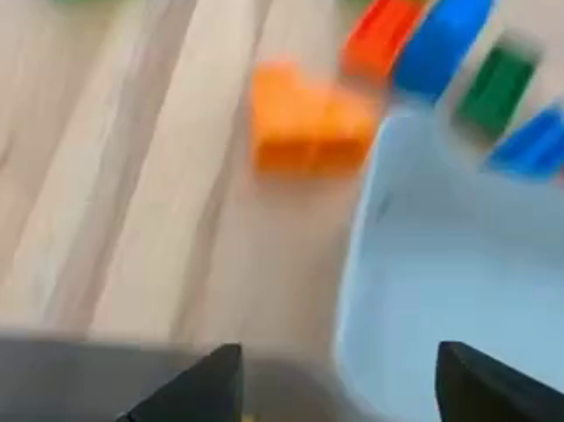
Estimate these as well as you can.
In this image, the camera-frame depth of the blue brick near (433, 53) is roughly 32.7 cm.
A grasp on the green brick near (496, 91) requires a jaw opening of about 3.0 cm.
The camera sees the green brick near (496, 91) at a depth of 34.3 cm.
